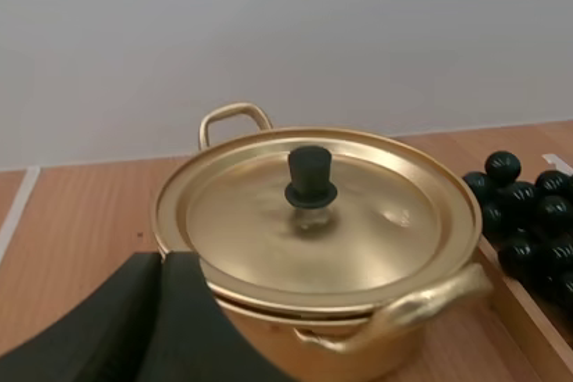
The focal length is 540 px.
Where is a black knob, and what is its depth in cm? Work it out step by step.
Location: (310, 192)
Edges: (311, 146), (311, 209)
Apparent span = 209 - 146 = 63 px
Real span ~ 3.3 cm
Distance = focal length * real span / apparent span = 540 * 3.3 / 63 = 28.3 cm
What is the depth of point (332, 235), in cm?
26.2
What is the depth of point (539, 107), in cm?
50.2
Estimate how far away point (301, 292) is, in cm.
23.3
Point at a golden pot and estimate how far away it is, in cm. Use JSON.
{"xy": [330, 274], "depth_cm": 24.1}
